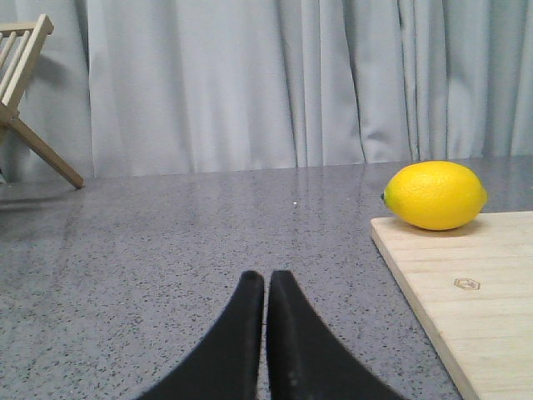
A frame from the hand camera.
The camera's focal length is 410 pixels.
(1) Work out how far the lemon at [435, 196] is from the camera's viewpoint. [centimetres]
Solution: About 36.5 cm.
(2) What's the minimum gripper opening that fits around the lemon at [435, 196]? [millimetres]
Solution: About 64 mm.
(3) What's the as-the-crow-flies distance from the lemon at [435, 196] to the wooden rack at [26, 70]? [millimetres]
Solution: About 562 mm.
